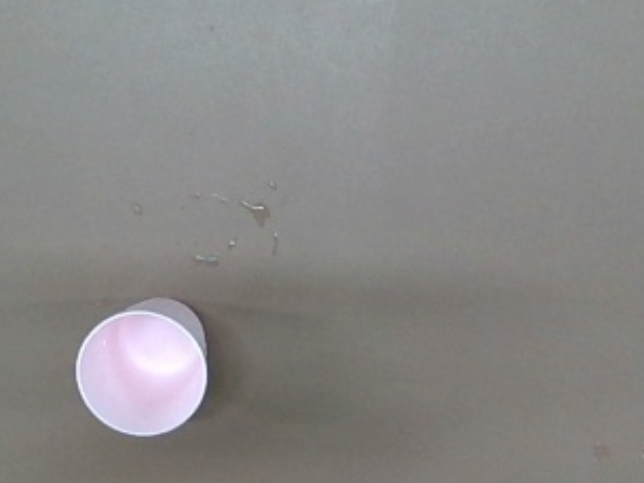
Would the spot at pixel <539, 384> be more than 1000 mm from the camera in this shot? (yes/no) no
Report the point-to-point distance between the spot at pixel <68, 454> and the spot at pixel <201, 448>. about 95 mm
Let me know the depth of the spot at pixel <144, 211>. about 540 mm
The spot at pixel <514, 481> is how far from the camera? about 582 mm
